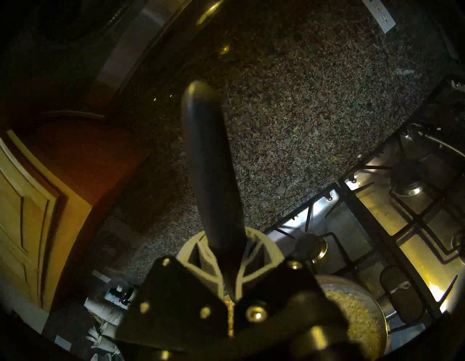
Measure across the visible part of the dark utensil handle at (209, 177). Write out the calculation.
Physical size ~ 2.1 cm
Edge pixels: (190, 181), (234, 172)
Apparent size = sqrt((234 - 190)**2 + (181 - 172)**2) = 45 px
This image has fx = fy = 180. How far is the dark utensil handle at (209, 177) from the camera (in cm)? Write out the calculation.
Distance = focal length * physical size / apparent size = 180 * 2.1 / 45 = 8.4 cm
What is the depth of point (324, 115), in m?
0.468
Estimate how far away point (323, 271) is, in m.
0.356
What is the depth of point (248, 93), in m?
0.445
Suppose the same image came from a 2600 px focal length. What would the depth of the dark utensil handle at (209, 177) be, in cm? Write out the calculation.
Distance = focal length * physical size / apparent size = 2600 * 2.1 / 45 = 121.3 cm
